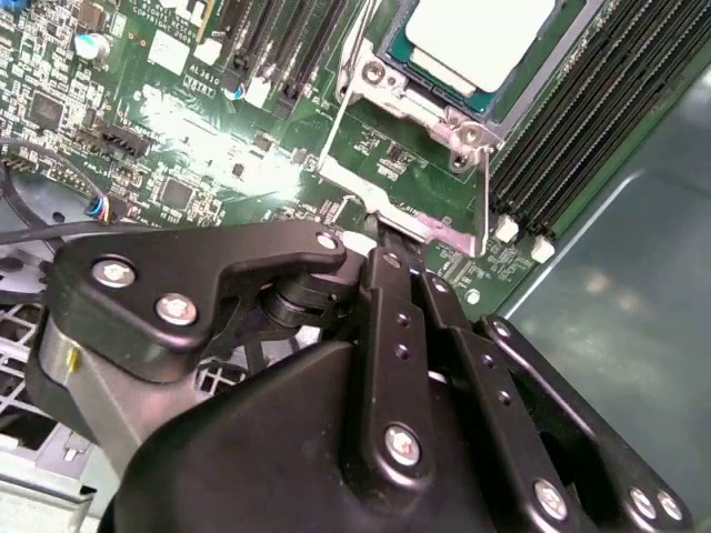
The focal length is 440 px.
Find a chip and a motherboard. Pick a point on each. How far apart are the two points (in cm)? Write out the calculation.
Chip: at (46, 111), depth ≈ 17.7 cm
Motherboard: at (482, 117), depth ≈ 17.7 cm
Offset in the image plane ≈ 17.7 cm
Depth offset = 17.7 − 17.7 = 0.0 cm
Total distance = √(offset in the image plane² + depth offset²) = √(17.7² + 0.0²) = 17.7 cm
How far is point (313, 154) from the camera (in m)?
0.19
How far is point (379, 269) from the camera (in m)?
0.11
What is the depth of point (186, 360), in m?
0.07
